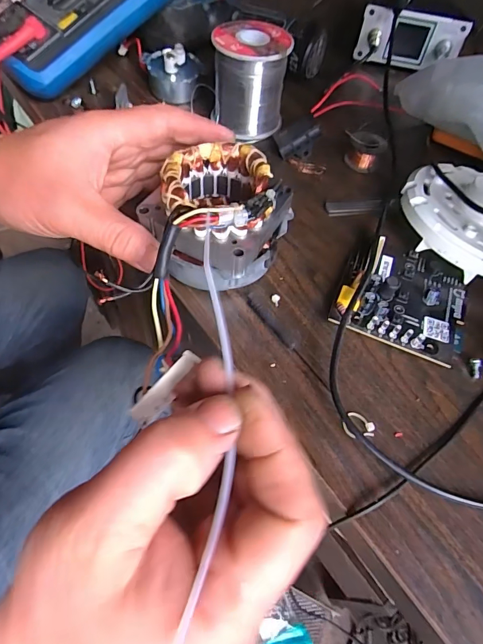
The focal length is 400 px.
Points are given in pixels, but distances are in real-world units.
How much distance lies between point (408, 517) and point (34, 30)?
42.6 centimetres

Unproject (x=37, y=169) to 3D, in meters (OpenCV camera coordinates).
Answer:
(-0.107, -0.080, 0.206)

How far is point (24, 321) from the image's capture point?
20.30 inches

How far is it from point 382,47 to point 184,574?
0.49 m

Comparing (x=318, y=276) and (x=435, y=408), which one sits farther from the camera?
(x=318, y=276)

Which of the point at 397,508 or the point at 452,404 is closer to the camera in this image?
the point at 397,508

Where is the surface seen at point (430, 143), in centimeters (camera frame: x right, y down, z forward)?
(17.2, -16.2, 35.9)

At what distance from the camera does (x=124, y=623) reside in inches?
4.35

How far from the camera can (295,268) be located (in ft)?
0.88

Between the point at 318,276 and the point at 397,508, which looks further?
the point at 318,276

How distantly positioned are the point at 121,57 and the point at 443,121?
320 mm

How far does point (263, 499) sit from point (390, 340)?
14.5cm

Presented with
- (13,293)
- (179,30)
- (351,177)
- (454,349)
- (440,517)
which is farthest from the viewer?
(13,293)

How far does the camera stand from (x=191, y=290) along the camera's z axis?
0.25 m

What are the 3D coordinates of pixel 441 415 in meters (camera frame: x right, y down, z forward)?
(0.111, 0.051, 0.218)

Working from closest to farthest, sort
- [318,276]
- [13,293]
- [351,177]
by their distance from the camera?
1. [318,276]
2. [351,177]
3. [13,293]

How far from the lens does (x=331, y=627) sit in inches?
27.43

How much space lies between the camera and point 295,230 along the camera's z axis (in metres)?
0.29

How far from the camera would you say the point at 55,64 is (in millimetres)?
327

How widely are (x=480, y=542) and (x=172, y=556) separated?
151mm

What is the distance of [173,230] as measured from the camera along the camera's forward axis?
0.20 metres

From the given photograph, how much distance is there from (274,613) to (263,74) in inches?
30.74

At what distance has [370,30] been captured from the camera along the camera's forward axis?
15.79 inches
